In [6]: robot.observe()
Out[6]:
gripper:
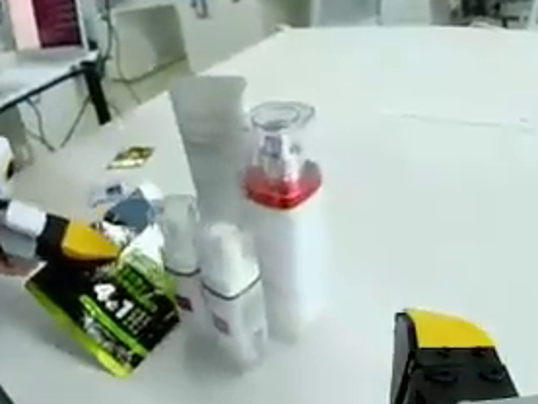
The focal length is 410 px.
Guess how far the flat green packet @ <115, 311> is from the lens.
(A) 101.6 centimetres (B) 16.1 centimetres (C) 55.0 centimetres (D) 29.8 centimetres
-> (D)
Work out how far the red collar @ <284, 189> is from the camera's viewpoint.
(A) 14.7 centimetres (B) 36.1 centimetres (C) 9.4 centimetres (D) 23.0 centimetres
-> (D)
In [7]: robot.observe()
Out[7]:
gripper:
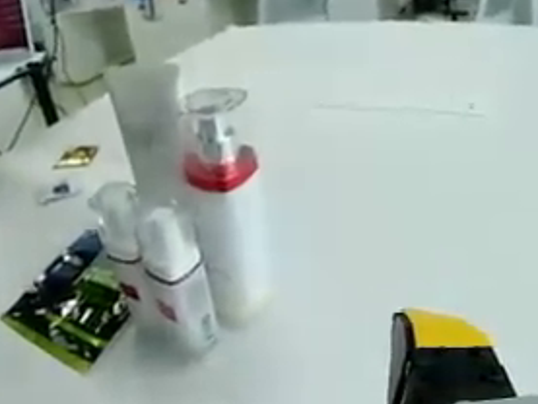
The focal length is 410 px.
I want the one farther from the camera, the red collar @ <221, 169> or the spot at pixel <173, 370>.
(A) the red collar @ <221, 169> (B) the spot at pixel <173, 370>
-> (B)
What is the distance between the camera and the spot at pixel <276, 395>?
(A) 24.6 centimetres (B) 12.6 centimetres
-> (A)
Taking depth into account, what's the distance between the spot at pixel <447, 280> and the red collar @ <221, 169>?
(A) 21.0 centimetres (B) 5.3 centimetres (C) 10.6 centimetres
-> (A)
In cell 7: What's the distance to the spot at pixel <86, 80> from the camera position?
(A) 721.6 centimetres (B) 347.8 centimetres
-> (B)
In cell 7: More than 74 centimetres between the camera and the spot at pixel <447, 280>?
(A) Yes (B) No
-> (B)
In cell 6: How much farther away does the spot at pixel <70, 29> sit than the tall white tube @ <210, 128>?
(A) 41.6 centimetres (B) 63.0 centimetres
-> (A)
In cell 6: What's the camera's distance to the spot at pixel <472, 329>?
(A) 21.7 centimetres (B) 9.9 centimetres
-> (B)
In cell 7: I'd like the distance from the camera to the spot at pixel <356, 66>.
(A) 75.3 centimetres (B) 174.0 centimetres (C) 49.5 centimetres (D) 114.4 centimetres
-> (A)
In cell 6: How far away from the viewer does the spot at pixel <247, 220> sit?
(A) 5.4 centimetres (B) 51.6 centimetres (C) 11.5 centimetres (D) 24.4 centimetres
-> (D)
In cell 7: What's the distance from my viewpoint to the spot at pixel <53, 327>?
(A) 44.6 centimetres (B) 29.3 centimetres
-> (B)
